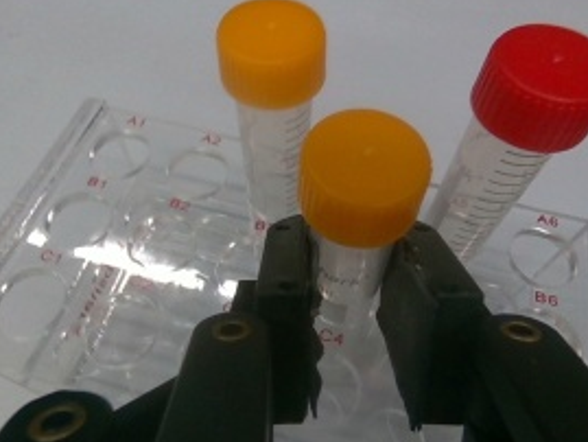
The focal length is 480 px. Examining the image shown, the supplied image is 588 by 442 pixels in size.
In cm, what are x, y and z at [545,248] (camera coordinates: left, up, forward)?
(-10.9, -1.2, 20.4)

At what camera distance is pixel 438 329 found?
7.2 cm

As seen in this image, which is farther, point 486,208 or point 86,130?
point 86,130

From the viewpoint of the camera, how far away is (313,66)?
3.48 inches

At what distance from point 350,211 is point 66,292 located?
0.285ft

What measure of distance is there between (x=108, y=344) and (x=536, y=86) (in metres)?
0.101

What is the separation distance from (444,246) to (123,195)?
0.087 metres

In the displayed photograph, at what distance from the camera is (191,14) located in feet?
0.924

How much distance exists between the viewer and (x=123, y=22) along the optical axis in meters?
0.277

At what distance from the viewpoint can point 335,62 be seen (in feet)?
0.860

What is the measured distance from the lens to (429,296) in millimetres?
72

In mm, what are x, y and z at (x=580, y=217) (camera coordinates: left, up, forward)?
(-130, 1, 212)

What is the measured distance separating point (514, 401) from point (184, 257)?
0.280 ft

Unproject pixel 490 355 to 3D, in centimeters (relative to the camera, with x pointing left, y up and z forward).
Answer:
(-2.8, -1.9, 6.6)

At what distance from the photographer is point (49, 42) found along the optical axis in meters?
0.267

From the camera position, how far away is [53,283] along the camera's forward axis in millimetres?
117

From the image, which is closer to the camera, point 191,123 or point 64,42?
point 191,123

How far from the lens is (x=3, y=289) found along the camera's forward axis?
0.376 ft

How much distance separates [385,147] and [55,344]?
91 mm

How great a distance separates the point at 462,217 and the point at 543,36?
0.038m

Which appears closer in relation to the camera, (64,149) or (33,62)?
(64,149)

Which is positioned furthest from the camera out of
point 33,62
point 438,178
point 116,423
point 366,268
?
point 33,62

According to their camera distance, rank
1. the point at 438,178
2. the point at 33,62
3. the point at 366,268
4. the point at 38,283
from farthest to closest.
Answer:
the point at 33,62
the point at 438,178
the point at 38,283
the point at 366,268
